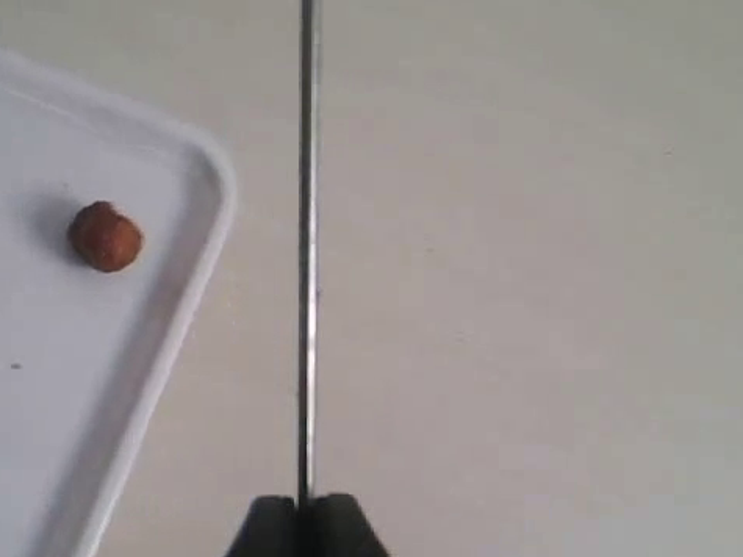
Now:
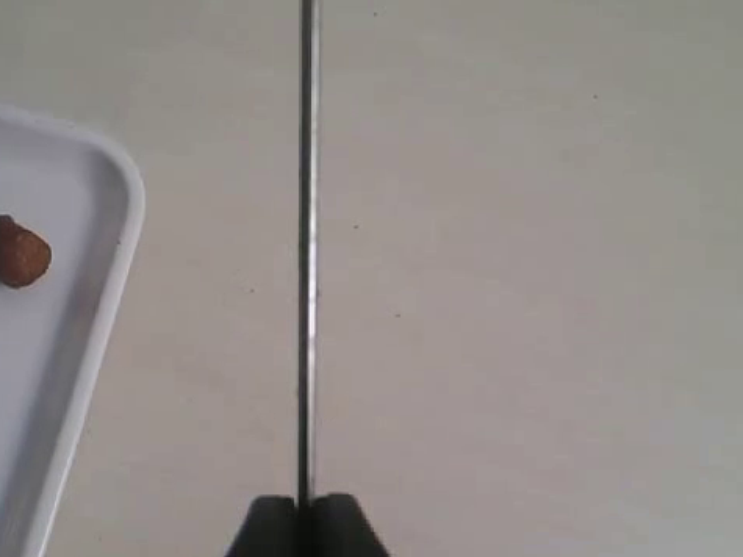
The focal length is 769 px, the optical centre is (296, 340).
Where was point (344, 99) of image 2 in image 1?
[435, 126]
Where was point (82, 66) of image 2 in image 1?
[187, 65]
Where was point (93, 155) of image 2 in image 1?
[191, 152]
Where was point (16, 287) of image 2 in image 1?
[105, 271]
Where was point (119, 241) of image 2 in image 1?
[208, 239]
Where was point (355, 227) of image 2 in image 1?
[434, 252]
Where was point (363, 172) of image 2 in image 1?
[447, 199]
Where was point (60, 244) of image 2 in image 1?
[152, 235]
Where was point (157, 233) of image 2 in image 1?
[243, 235]
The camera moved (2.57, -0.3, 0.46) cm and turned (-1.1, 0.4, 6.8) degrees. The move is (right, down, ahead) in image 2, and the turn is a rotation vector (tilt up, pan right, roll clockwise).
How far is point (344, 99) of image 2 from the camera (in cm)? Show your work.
Same point in image 1: (435, 126)
Lens distortion: small
Without the rotation = (435, 126) rotated by (1.1, -0.4, -6.8) degrees = (403, 96)
Disparity in x = 403 - 344 = 59 px
Pixels from centre = 403 - 296 = 107 px
Depth = (focal length * move right - pixels from centre * move ahead) / disparity = (769 * 2.57 - 107 * 0.46) / 59 = (1976.33 - 49.22) / 59 = 1927.11 / 59 = 32.7 cm
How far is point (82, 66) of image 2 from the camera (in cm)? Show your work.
Same point in image 1: (187, 65)
Lens distortion: small
Without the rotation = (187, 65) rotated by (1.1, -0.4, -6.8) degrees = (148, 63)
Disparity in x = 148 - 82 = 66 px
Pixels from centre = 148 - 296 = -148 px
Depth = (focal length * move right - pixels from centre * move ahead) / disparity = (769 * 2.57 - (-148) * 0.46) / 66 = (1976.33 - (-68.08)) / 66 = 2044.41 / 66 = 31.0 cm
